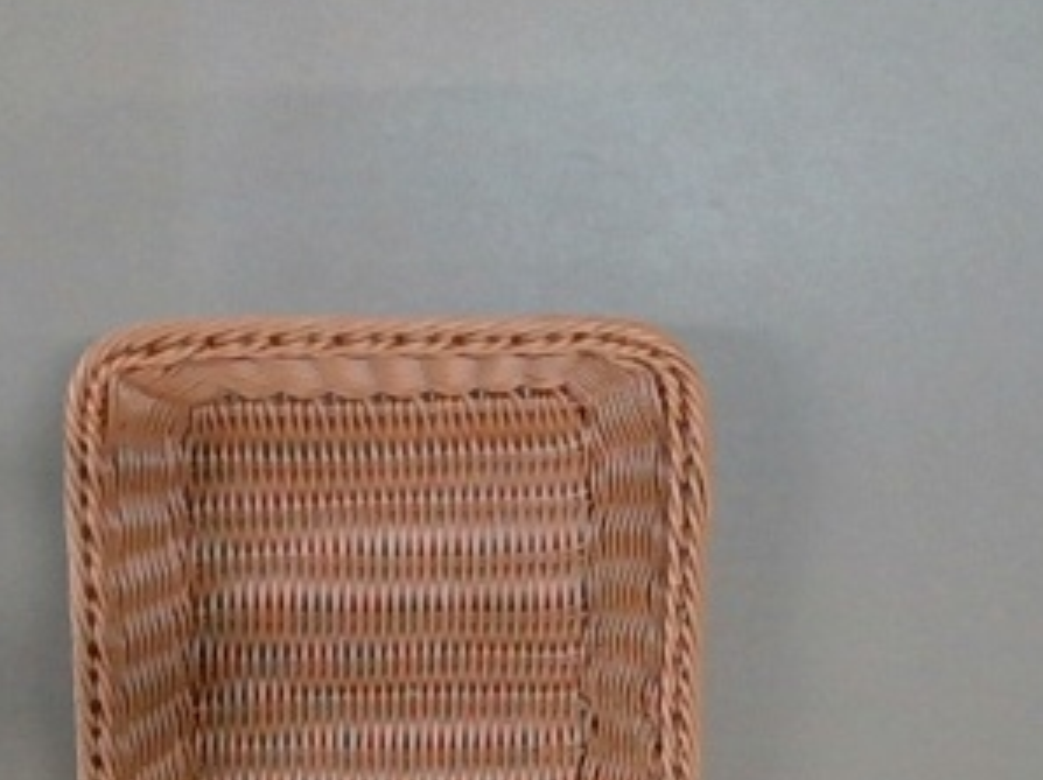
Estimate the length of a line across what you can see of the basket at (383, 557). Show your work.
Physical size ≈ 24.1 cm
Opposite edges: (81, 740), (693, 733)
Apparent size = √((693 − 81)² + (740 − 733)²) = 612 px
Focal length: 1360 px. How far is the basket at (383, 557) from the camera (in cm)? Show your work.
Distance from the camera = focal length × physical size ÷ apparent size = 1360 × 24.1 ÷ 612 = 53.6 cm
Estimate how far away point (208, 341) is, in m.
0.51
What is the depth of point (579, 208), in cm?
56.7
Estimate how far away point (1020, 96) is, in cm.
56.6
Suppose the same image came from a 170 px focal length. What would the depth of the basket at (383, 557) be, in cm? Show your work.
Distance from the camera = focal length × physical size ÷ apparent size = 170 × 24.1 ÷ 612 = 6.7 cm
